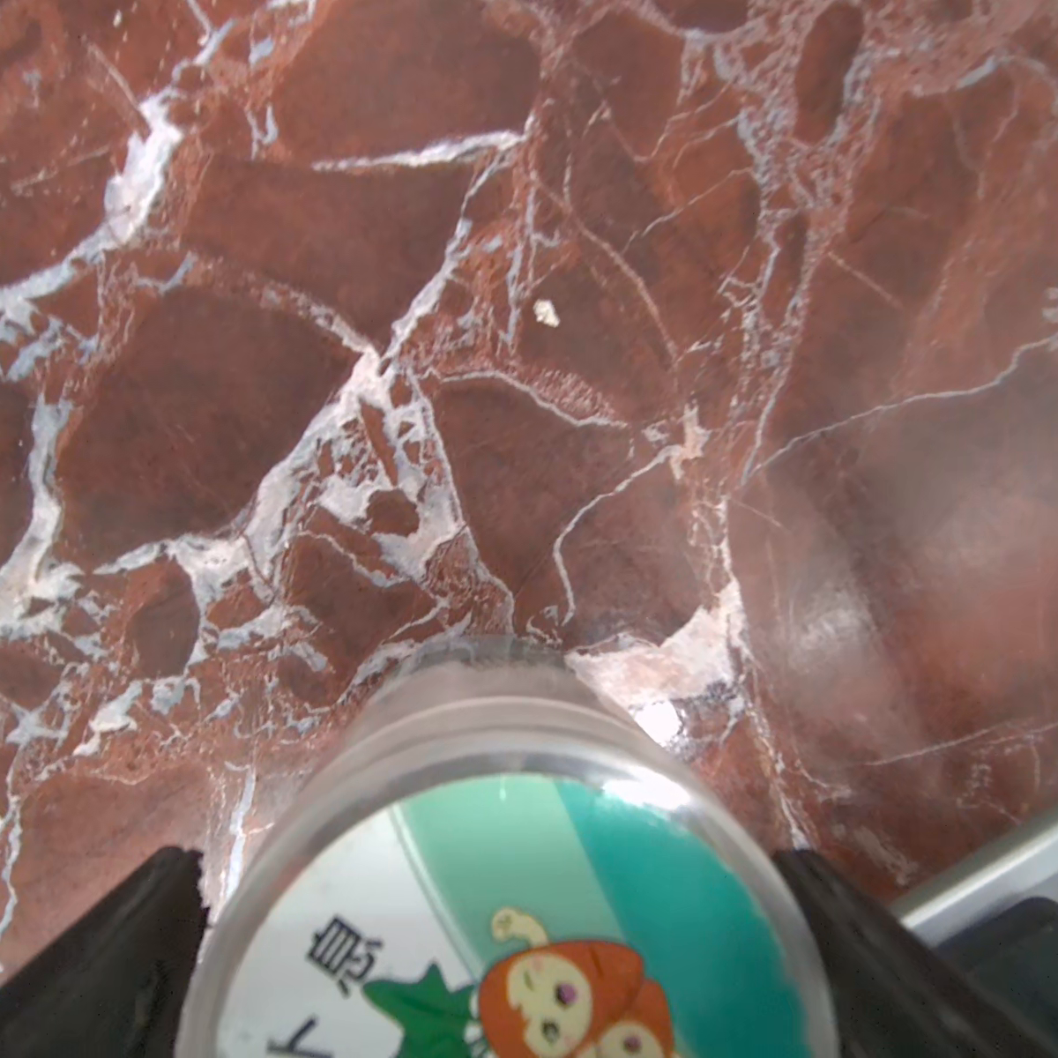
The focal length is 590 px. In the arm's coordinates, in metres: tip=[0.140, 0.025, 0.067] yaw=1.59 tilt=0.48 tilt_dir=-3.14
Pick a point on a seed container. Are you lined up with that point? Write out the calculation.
Seed container: pixel (506, 916)
Spot straight below the gripper: (485, 873)
Offset right in the image ≈ 0.002 m
Offset up in the image ≈ 0.009 m (measured parallel to the ground, though from here the point appears below the landing spot)
Image right, in the arm's axes = (cos(yaw), sin(yaw)) = (cos(1.59), sin(1.59)) = (-0.019, 1.000)
Image up, in the arm's axes = (-sin(yaw), cos(yaw)) = (-1.000, -0.019)
Move = offset right × image right + offset up × image up = 0.002 × (-0.019, 1.000) + 0.009 × (-1.000, -0.019) = (-0.009, 0.002) m
New position = tip + move = (0.140, 0.025) + (-0.009, 0.002) = (0.131, 0.027) m
Length of the move = √((-0.009)² + 0.002²) = 0.009 m
Lined up (within 0.02 m)? 0.009 < 0.02, so yes
